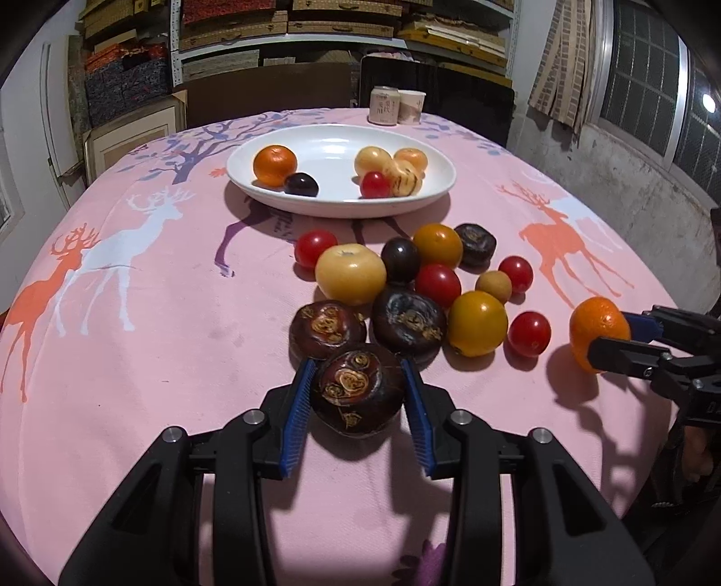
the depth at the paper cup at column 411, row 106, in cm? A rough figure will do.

~52 centimeters.

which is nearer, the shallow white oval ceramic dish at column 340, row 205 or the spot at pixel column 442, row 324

The spot at pixel column 442, row 324.

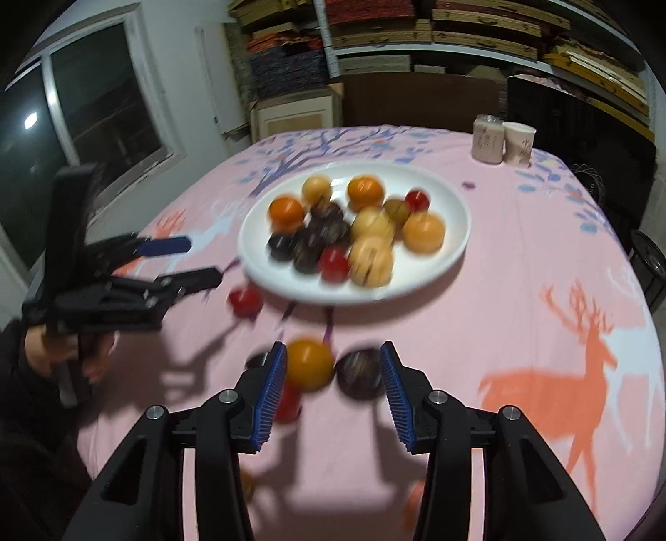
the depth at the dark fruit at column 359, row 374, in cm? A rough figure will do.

~16 centimeters.

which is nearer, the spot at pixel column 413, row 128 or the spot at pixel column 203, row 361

The spot at pixel column 203, row 361.

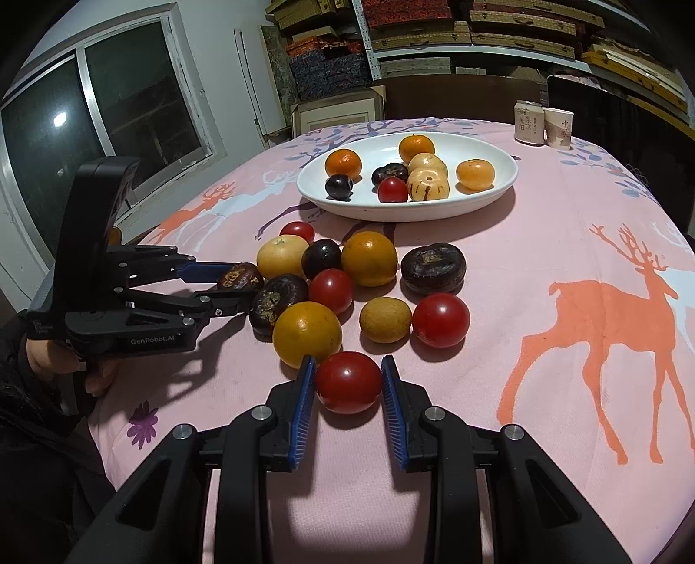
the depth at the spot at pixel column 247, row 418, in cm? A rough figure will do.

~7 centimeters.

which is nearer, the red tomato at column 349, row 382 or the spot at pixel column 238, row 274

The red tomato at column 349, row 382.

